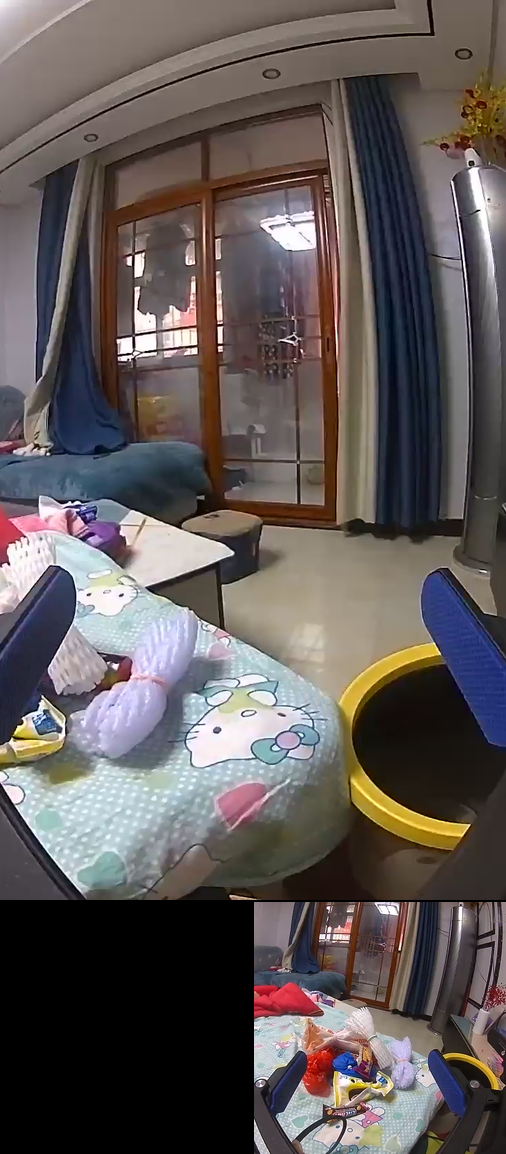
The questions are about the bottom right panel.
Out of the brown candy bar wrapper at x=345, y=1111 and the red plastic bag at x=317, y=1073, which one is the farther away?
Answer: The red plastic bag.
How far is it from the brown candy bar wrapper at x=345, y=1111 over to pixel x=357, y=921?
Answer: About 272.4cm.
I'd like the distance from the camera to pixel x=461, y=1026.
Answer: About 111.8cm.
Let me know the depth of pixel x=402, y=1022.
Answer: About 212.8cm.
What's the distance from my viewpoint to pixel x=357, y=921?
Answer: About 205.3cm.
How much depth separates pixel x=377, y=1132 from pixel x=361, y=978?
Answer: About 236.8cm.
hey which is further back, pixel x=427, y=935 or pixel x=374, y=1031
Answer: Pixel x=427, y=935.
